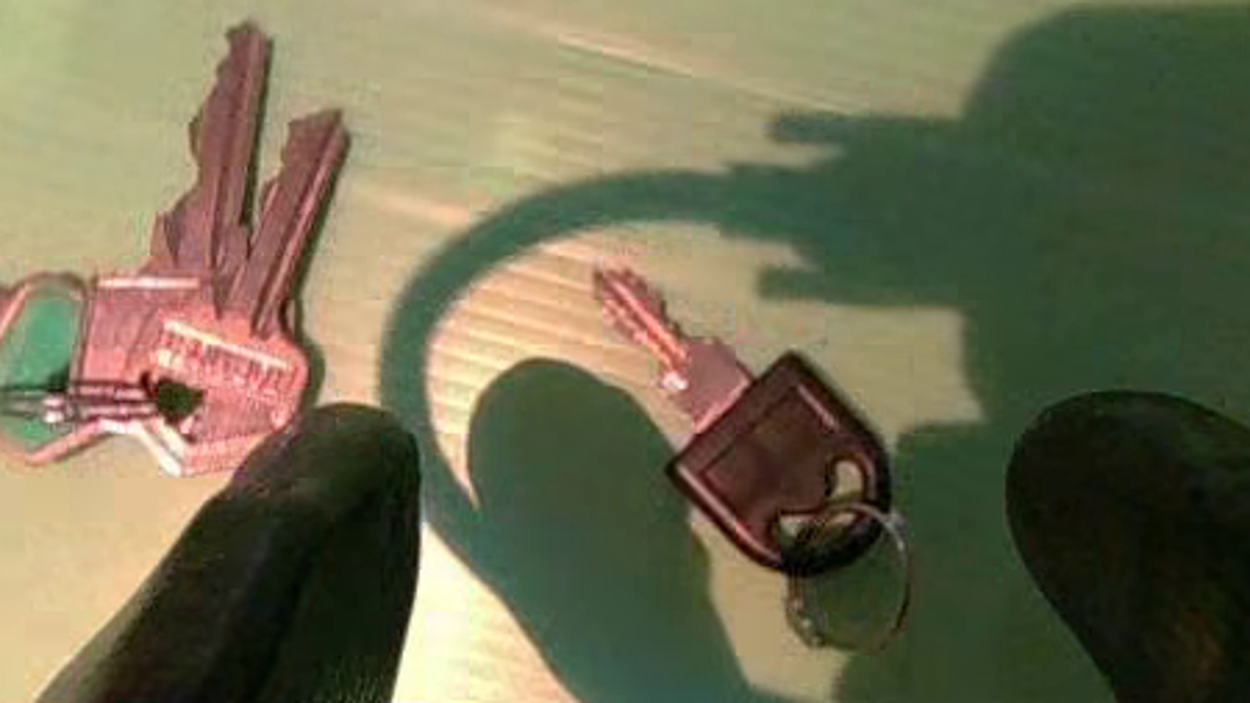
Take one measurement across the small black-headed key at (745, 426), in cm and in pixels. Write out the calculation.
Real span ~ 4.7 cm
Opposite edges: (596, 270), (865, 551)
Span in the image = sqrt((865 - 596)**2 + (551 - 270)**2) = 389 px
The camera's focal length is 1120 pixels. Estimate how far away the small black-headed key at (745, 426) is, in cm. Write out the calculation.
Distance from the camera = focal length * real span / span in the image = 1120 * 4.7 / 389 = 13.5 cm
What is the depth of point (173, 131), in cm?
14.1
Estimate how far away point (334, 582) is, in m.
0.075
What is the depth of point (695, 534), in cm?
13.6
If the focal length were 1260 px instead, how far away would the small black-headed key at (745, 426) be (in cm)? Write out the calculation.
Distance from the camera = focal length * real span / span in the image = 1260 * 4.7 / 389 = 15.2 cm
